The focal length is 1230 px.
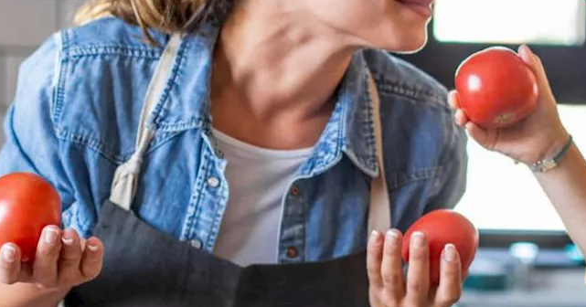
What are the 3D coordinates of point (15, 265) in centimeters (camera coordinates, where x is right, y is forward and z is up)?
(-25, 114, -10)

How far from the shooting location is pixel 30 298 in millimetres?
1377

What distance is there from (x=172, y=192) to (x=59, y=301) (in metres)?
0.19

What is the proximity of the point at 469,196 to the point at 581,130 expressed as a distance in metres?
0.30

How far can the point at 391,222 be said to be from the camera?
1.50 m

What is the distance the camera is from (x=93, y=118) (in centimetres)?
142

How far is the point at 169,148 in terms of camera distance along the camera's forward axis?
1.44 meters

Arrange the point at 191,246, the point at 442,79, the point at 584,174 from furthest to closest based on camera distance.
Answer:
1. the point at 442,79
2. the point at 191,246
3. the point at 584,174

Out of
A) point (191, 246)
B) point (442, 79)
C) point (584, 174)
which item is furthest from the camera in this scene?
point (442, 79)

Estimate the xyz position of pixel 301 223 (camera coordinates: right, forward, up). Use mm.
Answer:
(10, 1463, -83)

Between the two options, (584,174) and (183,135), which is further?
(183,135)

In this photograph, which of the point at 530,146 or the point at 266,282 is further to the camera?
the point at 266,282

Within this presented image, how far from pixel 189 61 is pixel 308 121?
17 centimetres

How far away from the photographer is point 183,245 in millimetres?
1397

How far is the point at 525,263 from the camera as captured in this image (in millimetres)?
2564

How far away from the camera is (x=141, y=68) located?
1.47m

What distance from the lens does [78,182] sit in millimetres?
1412

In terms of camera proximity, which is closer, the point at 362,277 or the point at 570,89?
the point at 362,277

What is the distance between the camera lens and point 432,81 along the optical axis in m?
1.57

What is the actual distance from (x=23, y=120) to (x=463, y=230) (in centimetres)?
53

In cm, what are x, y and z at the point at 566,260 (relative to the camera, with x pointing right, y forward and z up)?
(59, 264, -23)

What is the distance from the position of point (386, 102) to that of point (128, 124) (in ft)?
1.05

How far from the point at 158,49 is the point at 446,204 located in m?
0.41
